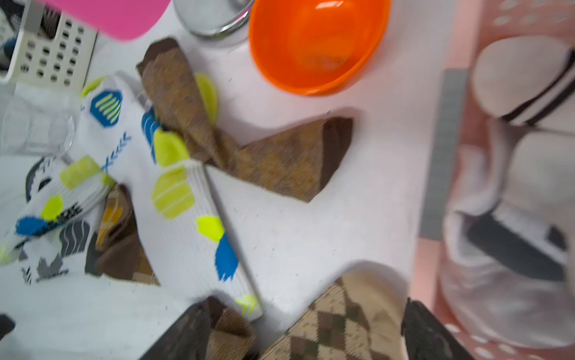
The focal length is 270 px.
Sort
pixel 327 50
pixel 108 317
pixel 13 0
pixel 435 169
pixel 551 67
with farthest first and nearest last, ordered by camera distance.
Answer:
1. pixel 13 0
2. pixel 108 317
3. pixel 327 50
4. pixel 551 67
5. pixel 435 169

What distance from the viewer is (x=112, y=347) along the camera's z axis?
0.35 m

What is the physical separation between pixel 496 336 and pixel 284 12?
265mm

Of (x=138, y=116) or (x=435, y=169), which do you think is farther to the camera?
(x=138, y=116)

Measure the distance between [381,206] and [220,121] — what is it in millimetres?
190

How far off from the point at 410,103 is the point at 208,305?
0.25 meters

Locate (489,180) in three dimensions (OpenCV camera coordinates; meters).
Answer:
(0.122, 0.000, 0.153)

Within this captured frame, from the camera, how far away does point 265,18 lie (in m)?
0.22

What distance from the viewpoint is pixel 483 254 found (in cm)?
16.2

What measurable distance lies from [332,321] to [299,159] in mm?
126

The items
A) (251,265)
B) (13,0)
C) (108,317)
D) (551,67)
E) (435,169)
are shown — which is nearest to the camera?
(435,169)

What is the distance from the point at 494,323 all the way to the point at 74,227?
45.6cm

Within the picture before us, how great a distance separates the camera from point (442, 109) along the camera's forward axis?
0.420ft

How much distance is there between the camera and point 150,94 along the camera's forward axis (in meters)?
0.30

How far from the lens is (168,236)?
11.25 inches

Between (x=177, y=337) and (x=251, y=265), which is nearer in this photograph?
(x=177, y=337)

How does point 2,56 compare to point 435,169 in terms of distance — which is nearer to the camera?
point 435,169

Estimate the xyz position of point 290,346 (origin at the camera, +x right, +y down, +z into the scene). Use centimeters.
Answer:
(0.3, 12.7, 22.7)

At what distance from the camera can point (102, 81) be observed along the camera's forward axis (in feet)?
1.19

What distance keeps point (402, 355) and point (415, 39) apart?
0.23 meters

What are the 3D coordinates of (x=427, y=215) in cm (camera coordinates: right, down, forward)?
(6.9, 1.6, 12.8)

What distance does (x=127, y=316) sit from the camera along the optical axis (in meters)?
0.34

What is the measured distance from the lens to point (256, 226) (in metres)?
0.27
